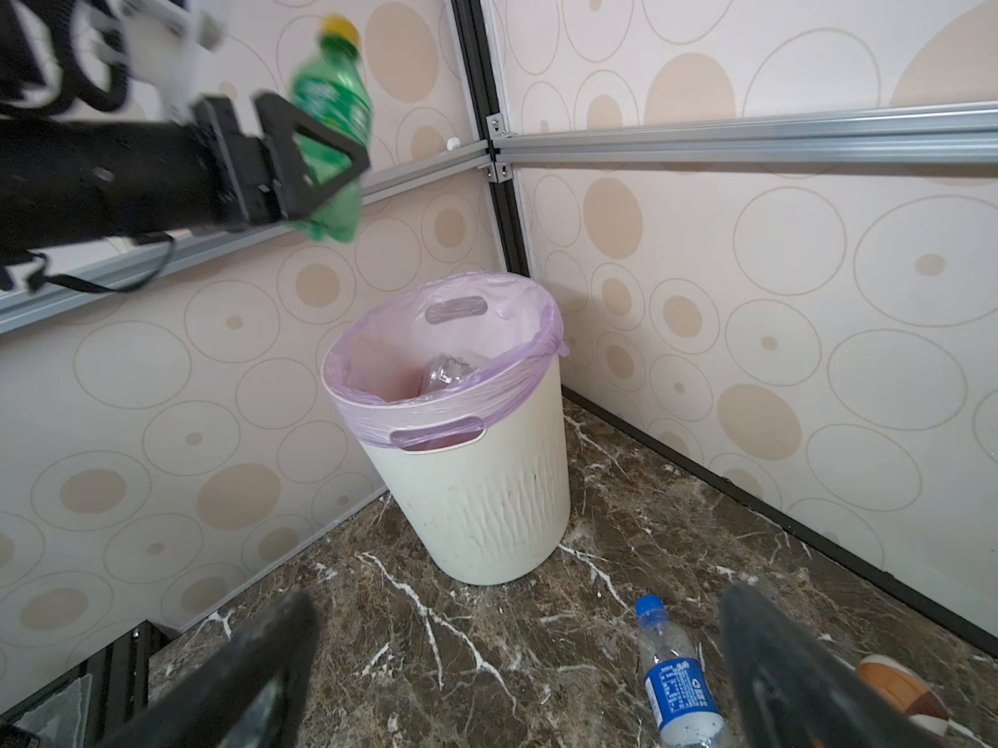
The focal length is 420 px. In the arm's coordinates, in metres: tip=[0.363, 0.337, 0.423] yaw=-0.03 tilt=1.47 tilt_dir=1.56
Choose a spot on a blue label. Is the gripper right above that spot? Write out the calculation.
Blue label: pixel (675, 684)
Going straight down, the gripper lands: below the picture
Offset right in the picture ≈ 0.082 m
Offset up in the picture ≈ 0.122 m
Picture right, in the arm's axes = (cos(yaw), sin(yaw)) = (cos(-0.03), sin(-0.03)) = (1.000, -0.030)
Picture up, in the arm's axes = (-sin(yaw), cos(yaw)) = (0.030, 1.000)
Move = offset right × picture right + offset up × picture up = 0.082 × (1.000, -0.030) + 0.122 × (0.030, 1.000) = (0.086, 0.120) m
New position = tip + move = (0.363, 0.337) + (0.086, 0.120) = (0.449, 0.457) m
Length of the move = √(0.086² + 0.120²) = 0.148 m
Lined up (within 0.02 m)? 0.148 ≥ 0.02, so no
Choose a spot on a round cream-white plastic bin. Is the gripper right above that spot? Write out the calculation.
Round cream-white plastic bin: pixel (483, 492)
Going straight down, the gripper lands: below the picture
Offset right in the picture ≈ -0.075 m
Offset up in the picture ≈ 0.252 m
Picture right, in the arm's axes = (cos(yaw), sin(yaw)) = (cos(-0.03), sin(-0.03)) = (1.000, -0.030)
Picture up, in the arm's axes = (-sin(yaw), cos(yaw)) = (0.030, 1.000)
Move = offset right × picture right + offset up × picture up = -0.075 × (1.000, -0.030) + 0.252 × (0.030, 1.000) = (-0.067, 0.254) m
New position = tip + move = (0.363, 0.337) + (-0.067, 0.254) = (0.296, 0.591) m
Length of the move = √((-0.067)² + 0.254²) = 0.263 m
Lined up (within 0.02 m)? 0.263 ≥ 0.02, so no
